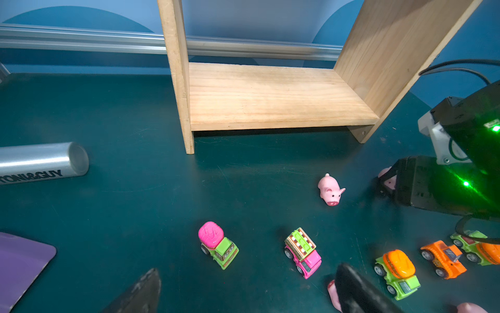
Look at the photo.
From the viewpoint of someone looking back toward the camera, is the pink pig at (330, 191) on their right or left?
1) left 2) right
1
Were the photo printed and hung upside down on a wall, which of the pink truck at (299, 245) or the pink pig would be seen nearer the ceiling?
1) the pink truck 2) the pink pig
1
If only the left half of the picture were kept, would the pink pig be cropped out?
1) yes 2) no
1
